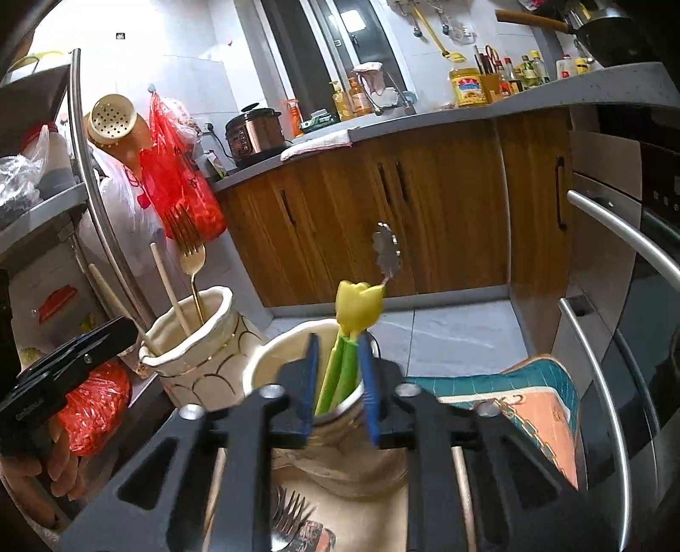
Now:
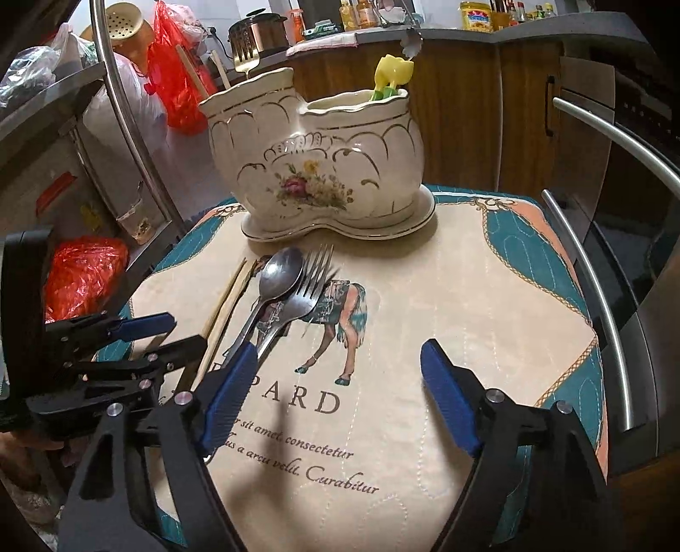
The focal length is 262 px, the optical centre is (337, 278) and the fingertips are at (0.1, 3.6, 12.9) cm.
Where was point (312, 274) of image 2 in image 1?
[289, 510]
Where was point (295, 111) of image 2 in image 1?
[237, 377]
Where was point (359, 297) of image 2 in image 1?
[330, 543]
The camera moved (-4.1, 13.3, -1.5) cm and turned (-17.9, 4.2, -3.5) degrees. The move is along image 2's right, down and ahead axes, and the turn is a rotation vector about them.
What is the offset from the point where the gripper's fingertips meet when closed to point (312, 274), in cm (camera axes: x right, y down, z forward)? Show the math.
Match in image 1: (289, 510)
Lens distortion: too large to triangulate
Depth ≈ 20.3 cm
Right of the camera = (x - centre x) * depth / focal length = (312 - 337) * 20.3 / 262 = -1.9 cm
Down from the camera = (y - centre y) * depth / focal length = (274 - 278) * 20.3 / 262 = -0.3 cm
From the fingertips = (right, down, depth) - fingertips = (-1.9, -0.3, 20.3) - (0.1, 3.6, 12.9) = (-2.0, -3.9, 7.4) cm
Would the fingertips close on that exact spot? no
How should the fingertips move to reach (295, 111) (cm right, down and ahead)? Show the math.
Match in image 1: (237, 377)
Lens distortion: too large to triangulate
Depth ≈ 16.1 cm
Right of the camera ≈ -3.0 cm
Down from the camera ≈ -12.2 cm
From the fingertips = (right, down, depth) - fingertips = (-3.0, -12.2, 16.1) - (0.1, 3.6, 12.9) = (-3.1, -15.8, 3.2) cm
Would the fingertips close on that exact spot? no
